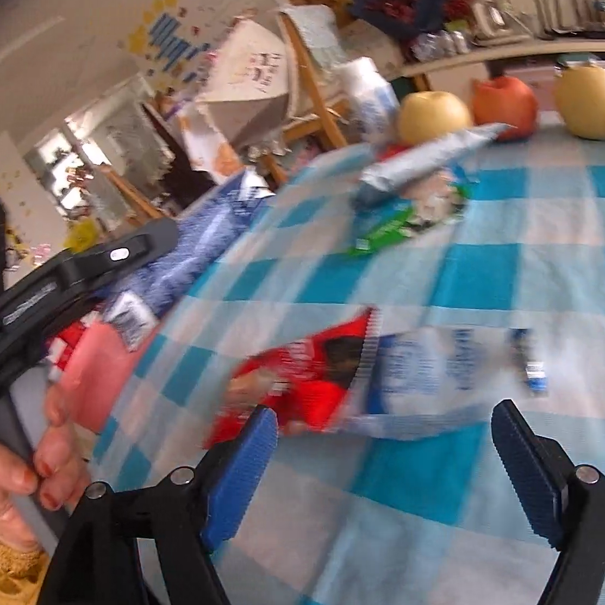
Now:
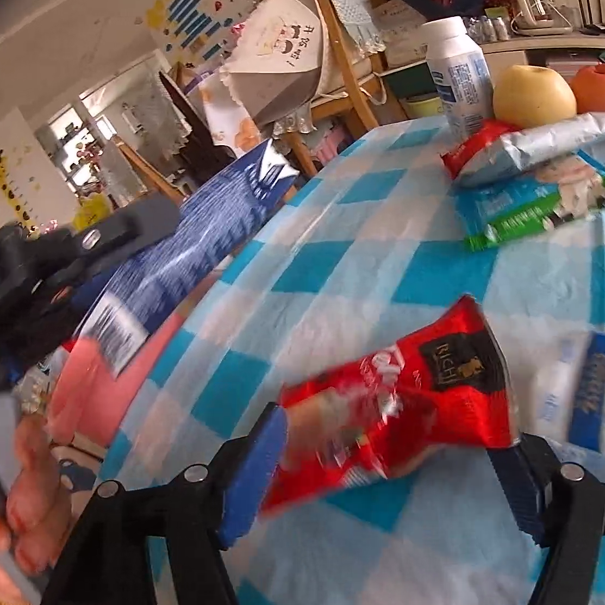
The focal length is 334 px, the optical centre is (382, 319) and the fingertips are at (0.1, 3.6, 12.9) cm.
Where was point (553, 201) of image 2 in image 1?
[407, 214]
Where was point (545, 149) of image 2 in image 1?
[403, 172]
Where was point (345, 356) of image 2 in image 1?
[261, 344]
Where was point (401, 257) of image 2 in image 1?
[307, 268]
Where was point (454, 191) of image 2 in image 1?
[355, 212]
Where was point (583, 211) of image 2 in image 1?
[441, 217]
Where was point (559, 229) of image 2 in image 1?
[424, 234]
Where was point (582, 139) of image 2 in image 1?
[440, 157]
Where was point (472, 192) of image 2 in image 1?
[366, 212]
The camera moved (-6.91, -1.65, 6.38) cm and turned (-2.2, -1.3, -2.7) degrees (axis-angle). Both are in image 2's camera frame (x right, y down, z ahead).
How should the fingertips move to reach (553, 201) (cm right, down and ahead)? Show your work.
Match in image 1: (407, 214)
Lens distortion: too large to triangulate
Estimated depth ~ 16.4 cm
Right of the camera ~ 9.7 cm
Down from the camera ~ -6.7 cm
Offset = (right, down, depth) - fingertips = (9.7, -6.7, 16.4) - (0.1, 3.6, 12.9) = (9.6, -10.3, 3.5) cm
Between the fingers? no
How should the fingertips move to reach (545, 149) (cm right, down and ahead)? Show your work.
Match in image 1: (403, 172)
Lens distortion: too large to triangulate
Estimated depth ~ 15.9 cm
Right of the camera ~ 9.5 cm
Down from the camera ~ -9.9 cm
Offset = (right, down, depth) - fingertips = (9.5, -9.9, 15.9) - (0.1, 3.6, 12.9) = (9.4, -13.5, 3.0) cm
Between the fingers? no
